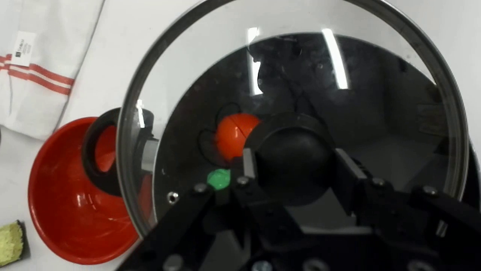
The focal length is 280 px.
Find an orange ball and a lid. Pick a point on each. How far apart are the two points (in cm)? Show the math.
Orange ball: pixel (236, 126), depth: about 21.8 cm
Lid: pixel (333, 60), depth: about 20.4 cm
Offset in the image plane: about 8.6 cm
Depth offset = 21.8 - 20.4 = 1.4 cm
Total distance = sqrt(offset in the image plane^2 + depth offset^2) = sqrt(8.6^2 + 1.4^2) = 8.7 cm
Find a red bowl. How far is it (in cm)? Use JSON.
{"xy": [80, 218], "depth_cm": 34.6}
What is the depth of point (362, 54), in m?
0.201
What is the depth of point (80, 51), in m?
0.389
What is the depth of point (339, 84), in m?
0.205
